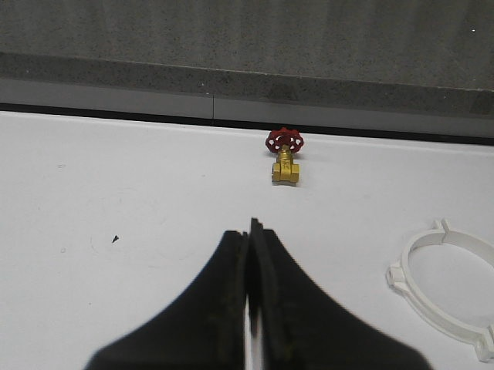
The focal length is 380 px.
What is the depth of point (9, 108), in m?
0.59
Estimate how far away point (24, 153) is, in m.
0.51
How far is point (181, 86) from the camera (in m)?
0.55
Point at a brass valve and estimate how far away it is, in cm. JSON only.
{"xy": [285, 142], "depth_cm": 52.0}
